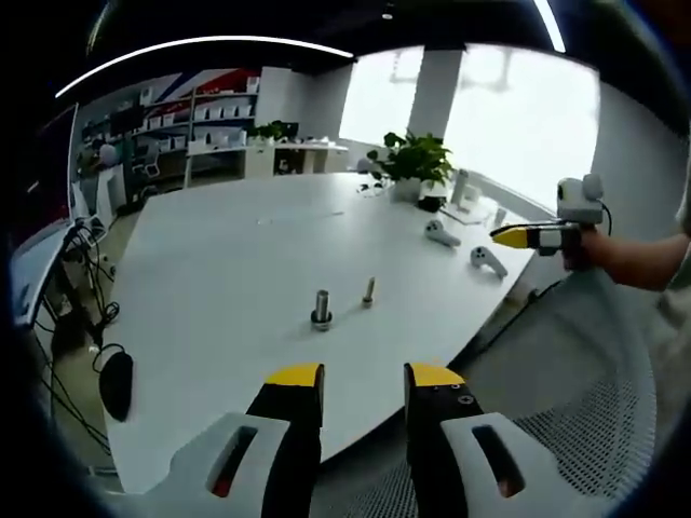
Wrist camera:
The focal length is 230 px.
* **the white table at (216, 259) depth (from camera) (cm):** 44.9
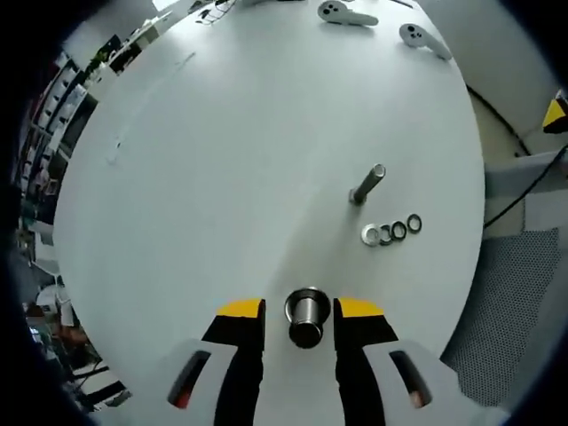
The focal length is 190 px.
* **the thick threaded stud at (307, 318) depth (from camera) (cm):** 9.5
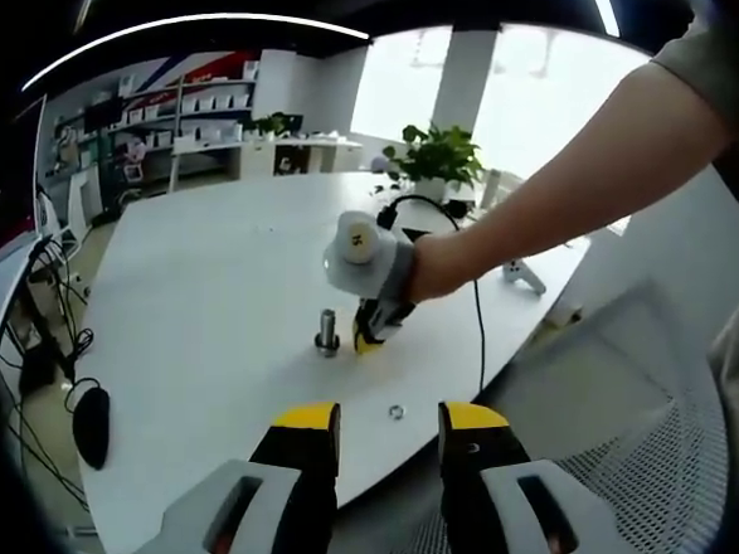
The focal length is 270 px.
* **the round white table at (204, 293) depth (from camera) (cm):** 40.8
